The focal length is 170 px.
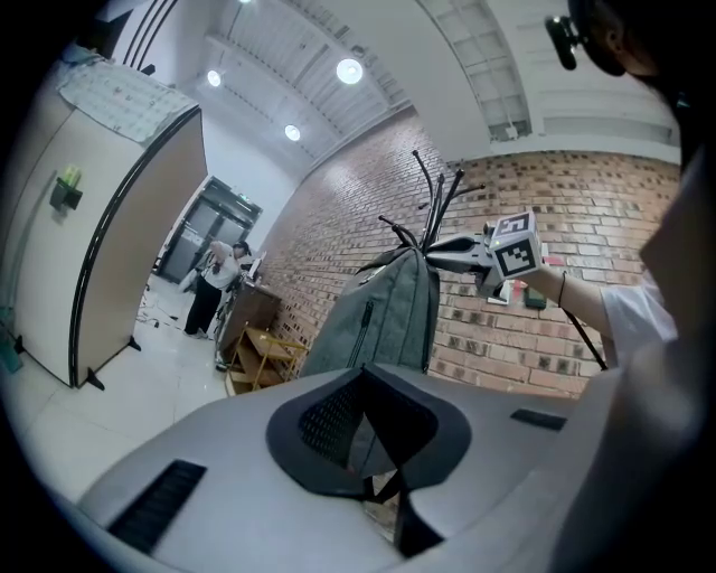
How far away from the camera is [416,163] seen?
52.98 inches

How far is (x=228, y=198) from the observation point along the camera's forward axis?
3.526 m

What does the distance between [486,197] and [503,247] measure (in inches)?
36.43

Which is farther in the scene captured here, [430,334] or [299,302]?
[299,302]

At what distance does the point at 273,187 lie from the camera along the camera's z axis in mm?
4249

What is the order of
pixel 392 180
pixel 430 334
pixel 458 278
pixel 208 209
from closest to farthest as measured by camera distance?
1. pixel 430 334
2. pixel 458 278
3. pixel 392 180
4. pixel 208 209

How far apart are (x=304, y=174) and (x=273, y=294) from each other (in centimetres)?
490.3

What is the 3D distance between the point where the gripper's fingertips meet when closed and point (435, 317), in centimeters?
17.4

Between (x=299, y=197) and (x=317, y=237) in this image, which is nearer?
(x=317, y=237)

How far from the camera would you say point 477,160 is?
90.9 cm

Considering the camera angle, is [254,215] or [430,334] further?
[254,215]

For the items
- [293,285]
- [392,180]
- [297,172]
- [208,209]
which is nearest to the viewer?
[392,180]

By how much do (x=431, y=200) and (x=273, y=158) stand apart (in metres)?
5.696

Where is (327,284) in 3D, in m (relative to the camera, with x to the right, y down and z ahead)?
(-0.274, 0.001, 1.407)

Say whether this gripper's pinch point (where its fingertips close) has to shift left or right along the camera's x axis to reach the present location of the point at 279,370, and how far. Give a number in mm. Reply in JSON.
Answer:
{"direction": "left", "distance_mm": 677}

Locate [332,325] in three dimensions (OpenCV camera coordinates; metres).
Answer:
(-0.050, 0.076, 0.308)

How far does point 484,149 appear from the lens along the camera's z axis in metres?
0.822

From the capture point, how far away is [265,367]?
120.6cm

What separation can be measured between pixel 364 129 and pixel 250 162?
3227 mm

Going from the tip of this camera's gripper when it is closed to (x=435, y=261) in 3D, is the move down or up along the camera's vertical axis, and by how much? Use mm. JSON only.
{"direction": "up", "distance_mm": 97}

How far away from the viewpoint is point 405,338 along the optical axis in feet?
0.745

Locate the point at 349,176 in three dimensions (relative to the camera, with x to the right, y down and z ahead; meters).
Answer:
(-0.152, -1.625, 2.270)

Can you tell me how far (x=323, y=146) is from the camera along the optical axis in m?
4.062

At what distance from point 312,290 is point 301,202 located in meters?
2.924

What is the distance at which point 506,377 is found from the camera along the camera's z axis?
449 mm

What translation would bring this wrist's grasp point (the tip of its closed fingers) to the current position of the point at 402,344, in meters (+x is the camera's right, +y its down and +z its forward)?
(0.051, 0.030, 0.115)

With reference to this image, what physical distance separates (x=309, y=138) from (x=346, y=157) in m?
2.232
